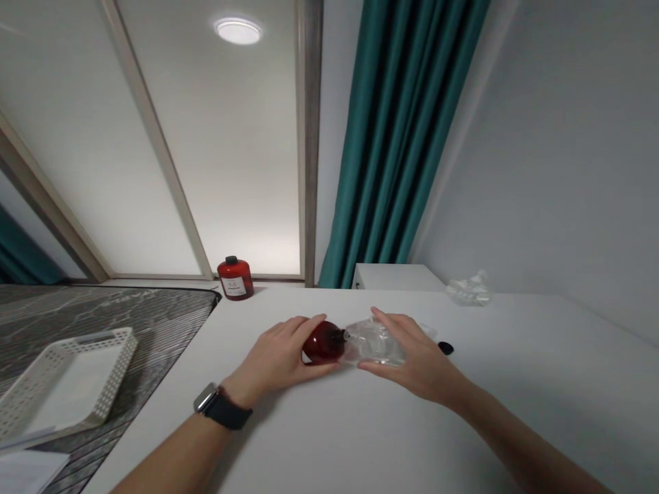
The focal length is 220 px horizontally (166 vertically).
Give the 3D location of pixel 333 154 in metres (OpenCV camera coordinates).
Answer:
(0.017, -0.653, 1.168)

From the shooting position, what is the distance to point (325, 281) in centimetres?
150.7

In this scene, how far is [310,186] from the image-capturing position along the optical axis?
1.19 m

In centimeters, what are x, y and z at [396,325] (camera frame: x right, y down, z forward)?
(9.0, 14.0, 29.6)

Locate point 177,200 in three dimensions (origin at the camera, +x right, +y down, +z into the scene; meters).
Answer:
(-0.987, -0.399, 1.329)

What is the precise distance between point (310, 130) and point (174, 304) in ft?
3.81

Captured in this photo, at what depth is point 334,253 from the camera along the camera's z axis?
131.6cm

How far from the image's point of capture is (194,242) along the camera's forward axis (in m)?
1.55

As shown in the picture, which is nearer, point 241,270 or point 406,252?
point 241,270

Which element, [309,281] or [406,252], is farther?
[309,281]

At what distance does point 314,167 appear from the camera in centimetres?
113.7

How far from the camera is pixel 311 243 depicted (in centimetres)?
140.2

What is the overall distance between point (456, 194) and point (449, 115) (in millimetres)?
483

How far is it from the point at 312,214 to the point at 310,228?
0.12 m

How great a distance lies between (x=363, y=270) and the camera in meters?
1.25

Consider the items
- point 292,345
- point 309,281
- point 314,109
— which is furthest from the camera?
point 309,281

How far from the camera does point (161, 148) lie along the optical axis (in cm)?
111.7

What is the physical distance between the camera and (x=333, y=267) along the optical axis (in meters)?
1.39

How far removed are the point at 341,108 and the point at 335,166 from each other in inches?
12.76

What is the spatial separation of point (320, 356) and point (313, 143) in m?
1.16

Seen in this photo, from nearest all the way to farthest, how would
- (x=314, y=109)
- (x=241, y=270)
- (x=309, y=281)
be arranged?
(x=241, y=270)
(x=314, y=109)
(x=309, y=281)

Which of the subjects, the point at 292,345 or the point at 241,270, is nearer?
the point at 292,345

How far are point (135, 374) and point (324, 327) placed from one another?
0.59m
